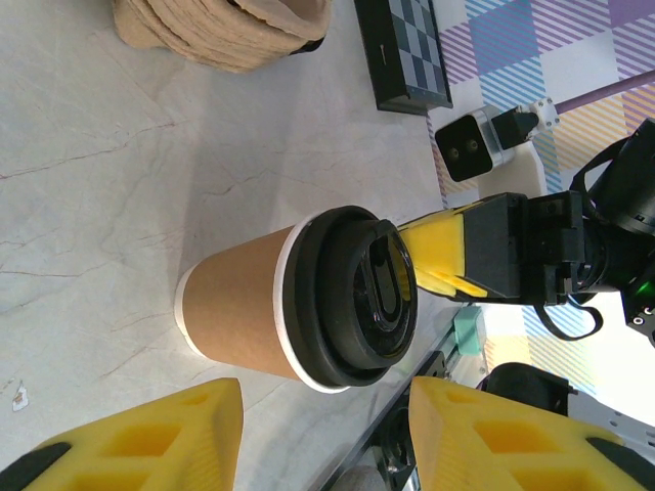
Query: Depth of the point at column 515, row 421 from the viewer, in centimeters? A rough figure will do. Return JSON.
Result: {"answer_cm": 7}
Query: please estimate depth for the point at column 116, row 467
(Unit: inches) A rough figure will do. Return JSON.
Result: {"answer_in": 2}
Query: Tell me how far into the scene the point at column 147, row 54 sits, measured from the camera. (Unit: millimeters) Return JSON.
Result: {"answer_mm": 234}
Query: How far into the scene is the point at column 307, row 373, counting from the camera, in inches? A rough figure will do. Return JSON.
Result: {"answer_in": 7}
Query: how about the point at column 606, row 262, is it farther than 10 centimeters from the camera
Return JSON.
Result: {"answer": true}
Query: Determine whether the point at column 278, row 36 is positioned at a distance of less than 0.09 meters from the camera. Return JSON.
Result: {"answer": false}
